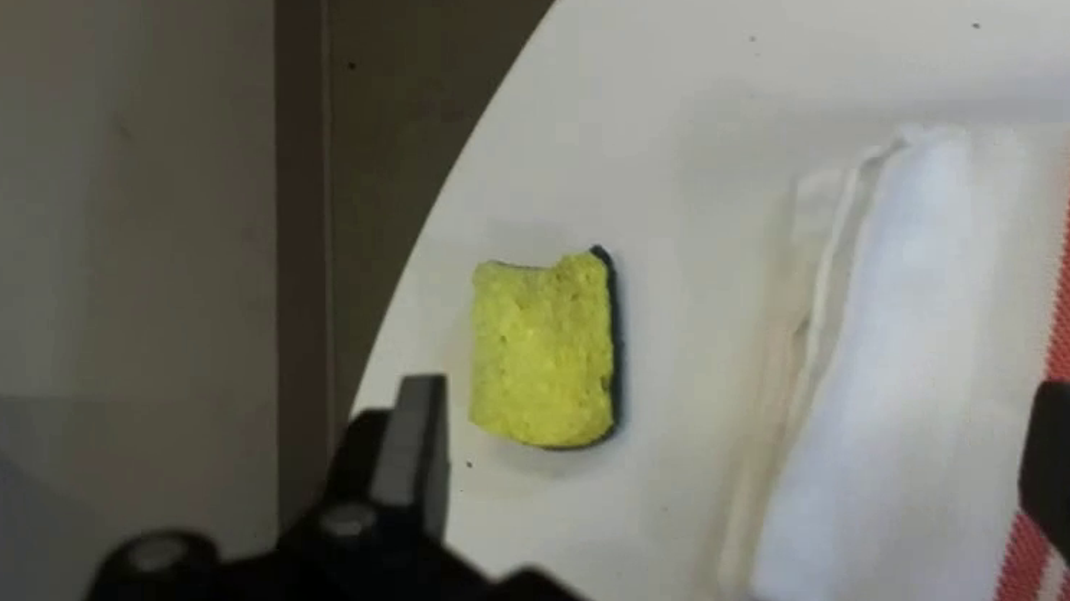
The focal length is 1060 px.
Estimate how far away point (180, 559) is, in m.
0.105
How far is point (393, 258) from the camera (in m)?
1.575
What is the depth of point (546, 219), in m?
0.401
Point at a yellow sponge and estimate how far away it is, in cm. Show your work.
Pixel: (542, 314)
Endpoints: (544, 268), (544, 446)
Apparent size = 446 − 268 = 178 px
True size ≈ 6.2 cm
Depth = focal length × true size ÷ apparent size = 1060 × 6.2 ÷ 178 = 36.9 cm
